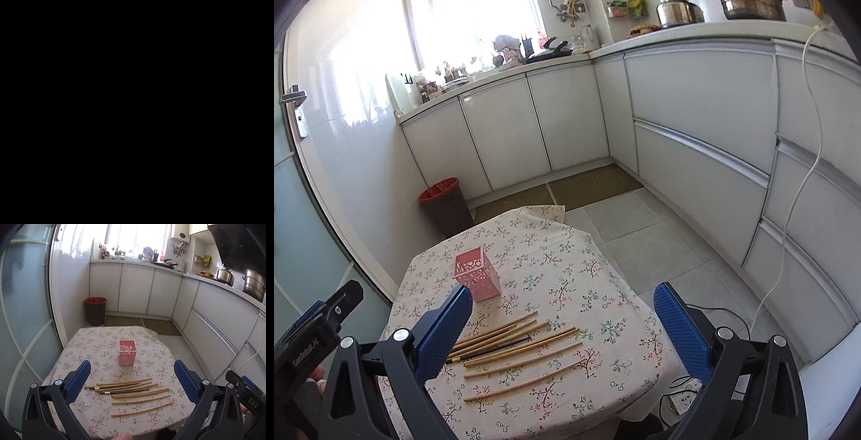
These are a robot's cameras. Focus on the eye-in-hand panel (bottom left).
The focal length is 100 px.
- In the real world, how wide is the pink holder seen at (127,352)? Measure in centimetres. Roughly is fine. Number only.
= 7
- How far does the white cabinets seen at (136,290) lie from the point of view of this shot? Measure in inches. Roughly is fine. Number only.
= 48
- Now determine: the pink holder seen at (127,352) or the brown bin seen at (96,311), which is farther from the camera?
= brown bin
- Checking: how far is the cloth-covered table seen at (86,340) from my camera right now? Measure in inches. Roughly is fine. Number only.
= 22
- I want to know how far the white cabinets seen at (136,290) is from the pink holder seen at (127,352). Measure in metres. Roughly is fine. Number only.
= 1.02
